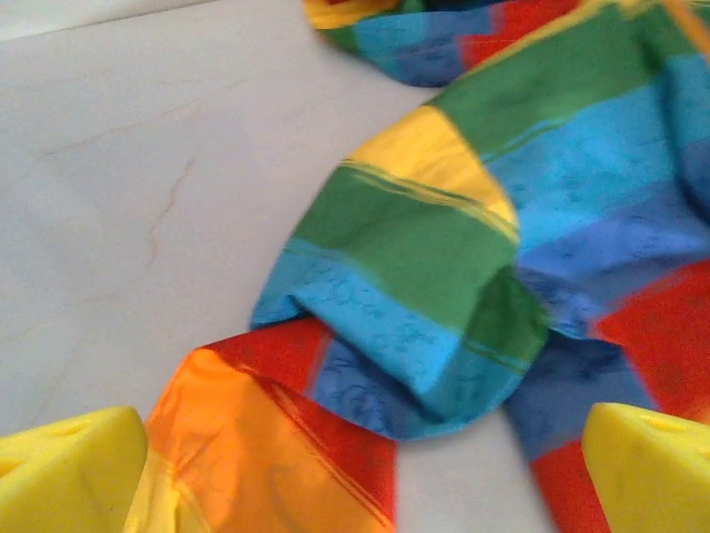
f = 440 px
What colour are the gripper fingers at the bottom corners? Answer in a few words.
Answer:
bright yellow
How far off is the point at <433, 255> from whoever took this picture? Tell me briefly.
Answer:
The camera is 19.8cm from the point at <433, 255>.
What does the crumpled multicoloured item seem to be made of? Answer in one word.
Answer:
fabric
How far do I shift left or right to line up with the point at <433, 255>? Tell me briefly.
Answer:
Estimate: 3.3cm to the right.
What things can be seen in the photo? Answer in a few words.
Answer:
crumpled striped cloth, pale veined surface, two gripper fingers
